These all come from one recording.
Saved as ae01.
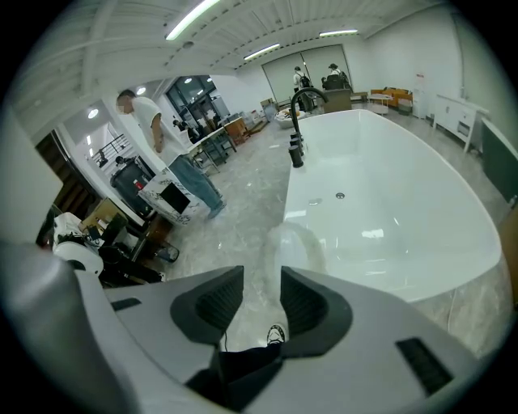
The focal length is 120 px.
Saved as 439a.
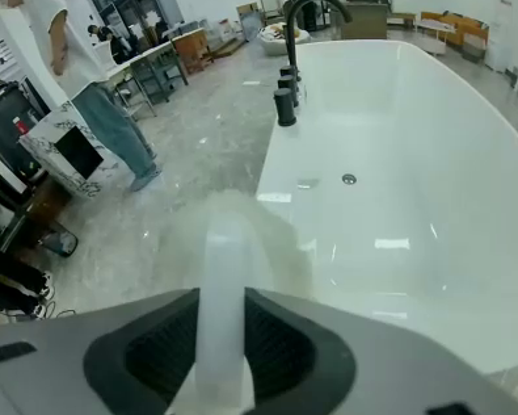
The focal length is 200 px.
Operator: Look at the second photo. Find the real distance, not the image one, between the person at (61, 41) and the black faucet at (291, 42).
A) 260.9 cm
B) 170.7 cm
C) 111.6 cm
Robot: C
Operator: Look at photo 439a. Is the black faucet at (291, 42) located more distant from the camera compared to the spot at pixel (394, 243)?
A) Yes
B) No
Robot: B
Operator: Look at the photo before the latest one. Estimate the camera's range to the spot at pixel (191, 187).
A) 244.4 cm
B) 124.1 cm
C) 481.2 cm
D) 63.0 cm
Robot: B
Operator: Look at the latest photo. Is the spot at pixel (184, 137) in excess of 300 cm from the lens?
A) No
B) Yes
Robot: A
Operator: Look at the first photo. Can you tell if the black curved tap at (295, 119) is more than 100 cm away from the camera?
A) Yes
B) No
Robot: B
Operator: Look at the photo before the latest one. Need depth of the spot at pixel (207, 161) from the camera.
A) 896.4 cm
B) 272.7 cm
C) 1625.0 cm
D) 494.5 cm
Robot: B
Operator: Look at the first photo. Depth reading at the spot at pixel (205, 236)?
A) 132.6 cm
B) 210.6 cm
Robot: A
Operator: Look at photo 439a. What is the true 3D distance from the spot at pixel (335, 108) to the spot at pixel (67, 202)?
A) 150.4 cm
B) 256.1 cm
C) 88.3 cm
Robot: B
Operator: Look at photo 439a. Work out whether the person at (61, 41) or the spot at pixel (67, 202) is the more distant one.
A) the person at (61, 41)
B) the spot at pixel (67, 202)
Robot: B
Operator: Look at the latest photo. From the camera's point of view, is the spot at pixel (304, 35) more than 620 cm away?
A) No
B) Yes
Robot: A
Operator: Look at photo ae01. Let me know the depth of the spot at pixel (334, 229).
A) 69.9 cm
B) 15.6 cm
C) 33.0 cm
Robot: A
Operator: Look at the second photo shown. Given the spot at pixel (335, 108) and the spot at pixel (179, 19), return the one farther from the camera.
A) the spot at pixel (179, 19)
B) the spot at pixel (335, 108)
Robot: A
